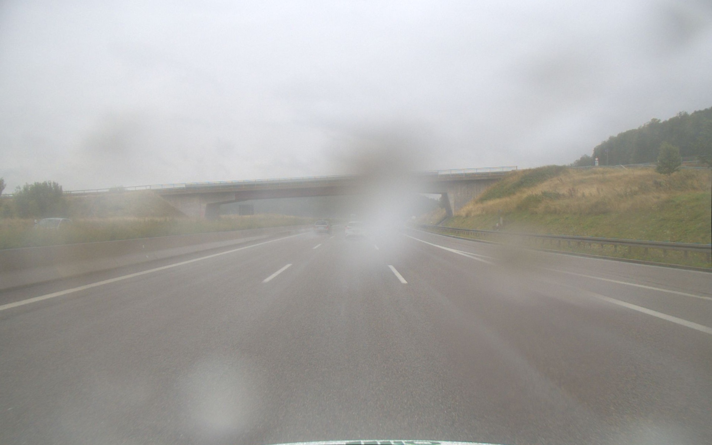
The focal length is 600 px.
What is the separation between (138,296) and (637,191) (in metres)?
37.0

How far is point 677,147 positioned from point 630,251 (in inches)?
1287

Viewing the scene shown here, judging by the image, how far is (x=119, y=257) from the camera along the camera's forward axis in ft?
59.5

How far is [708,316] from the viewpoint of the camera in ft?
32.8

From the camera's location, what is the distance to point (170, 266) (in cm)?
1951

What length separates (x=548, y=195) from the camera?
189 feet

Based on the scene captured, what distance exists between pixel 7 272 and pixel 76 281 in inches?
86.8

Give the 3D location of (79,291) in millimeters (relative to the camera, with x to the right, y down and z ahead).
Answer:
(-6017, 1477, 12765)

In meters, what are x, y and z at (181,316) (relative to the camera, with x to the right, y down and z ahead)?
(-2.84, 1.46, 9.43)

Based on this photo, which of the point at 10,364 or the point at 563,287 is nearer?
the point at 10,364

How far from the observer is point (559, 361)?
6.56 m

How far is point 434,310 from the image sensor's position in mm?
10449

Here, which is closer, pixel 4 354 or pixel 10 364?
pixel 10 364

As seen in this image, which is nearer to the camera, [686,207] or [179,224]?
[179,224]

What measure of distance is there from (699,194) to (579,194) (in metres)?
15.9

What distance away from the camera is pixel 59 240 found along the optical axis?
15.0m

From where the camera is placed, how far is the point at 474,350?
7075 millimetres

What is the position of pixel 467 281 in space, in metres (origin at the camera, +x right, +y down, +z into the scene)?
(2.75, 1.56, 15.65)

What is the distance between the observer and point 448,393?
17.9 feet

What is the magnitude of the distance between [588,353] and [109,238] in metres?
16.1

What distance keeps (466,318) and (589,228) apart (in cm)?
3165

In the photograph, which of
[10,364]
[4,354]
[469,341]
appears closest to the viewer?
[10,364]

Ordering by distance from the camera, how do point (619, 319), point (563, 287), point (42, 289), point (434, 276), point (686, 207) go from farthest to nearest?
point (686, 207), point (434, 276), point (563, 287), point (42, 289), point (619, 319)
